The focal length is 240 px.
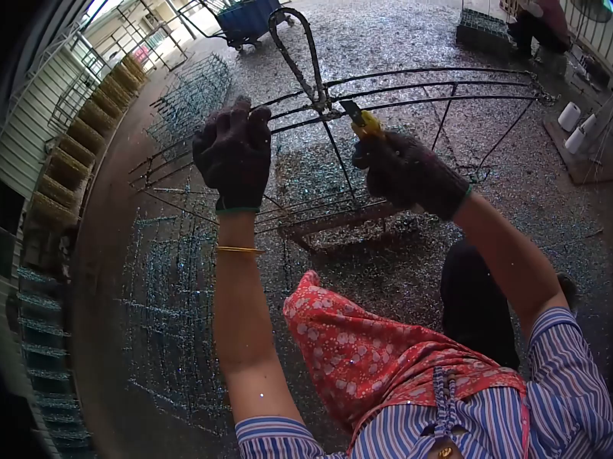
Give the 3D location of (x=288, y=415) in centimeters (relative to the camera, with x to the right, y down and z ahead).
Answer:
(-2.7, 21.5, 20.8)

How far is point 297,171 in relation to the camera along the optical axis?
737 mm

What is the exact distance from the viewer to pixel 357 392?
34.3cm

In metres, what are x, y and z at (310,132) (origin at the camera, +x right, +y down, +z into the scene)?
(0.010, -0.487, 1.115)

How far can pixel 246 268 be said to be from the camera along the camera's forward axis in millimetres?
275

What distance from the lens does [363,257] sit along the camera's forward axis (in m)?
0.825

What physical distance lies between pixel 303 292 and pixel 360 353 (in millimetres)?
163

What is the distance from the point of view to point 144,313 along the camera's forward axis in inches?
31.69

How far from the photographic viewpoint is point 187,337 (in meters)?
0.702

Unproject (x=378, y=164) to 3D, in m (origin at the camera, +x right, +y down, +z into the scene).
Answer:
(0.076, -0.070, 0.239)

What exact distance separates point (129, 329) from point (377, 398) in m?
1.046

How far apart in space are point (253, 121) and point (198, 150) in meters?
0.090

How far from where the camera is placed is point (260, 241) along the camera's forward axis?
1.011 m

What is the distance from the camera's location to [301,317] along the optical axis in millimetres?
410

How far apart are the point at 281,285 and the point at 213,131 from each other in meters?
0.712

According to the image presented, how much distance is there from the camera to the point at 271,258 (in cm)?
96.5
